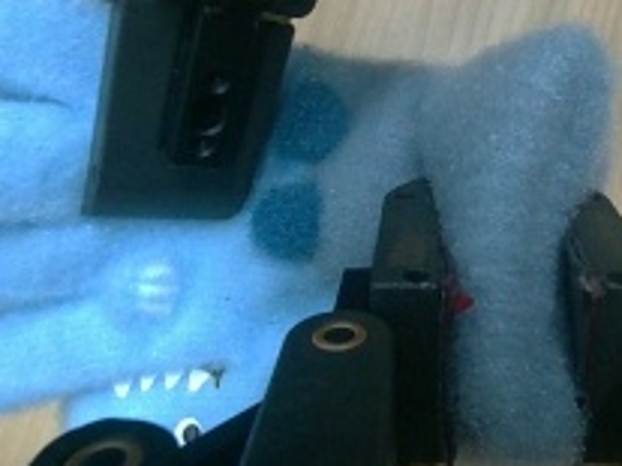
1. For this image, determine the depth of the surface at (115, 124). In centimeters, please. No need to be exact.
10 cm
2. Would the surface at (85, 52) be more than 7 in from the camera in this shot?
No
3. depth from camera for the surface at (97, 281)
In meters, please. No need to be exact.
0.12 m
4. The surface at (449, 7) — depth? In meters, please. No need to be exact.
0.26 m
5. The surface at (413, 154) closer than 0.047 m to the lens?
No
